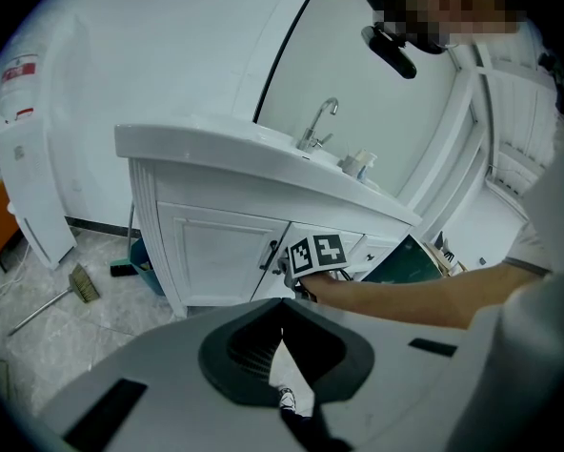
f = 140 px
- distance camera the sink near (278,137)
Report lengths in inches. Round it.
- 24 inches
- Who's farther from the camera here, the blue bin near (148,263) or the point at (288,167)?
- the blue bin near (148,263)
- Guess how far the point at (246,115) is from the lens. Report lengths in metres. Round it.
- 0.53 metres
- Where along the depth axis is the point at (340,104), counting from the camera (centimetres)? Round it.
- 68 centimetres
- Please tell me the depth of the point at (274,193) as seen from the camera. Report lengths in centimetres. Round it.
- 28 centimetres
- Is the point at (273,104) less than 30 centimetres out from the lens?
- no
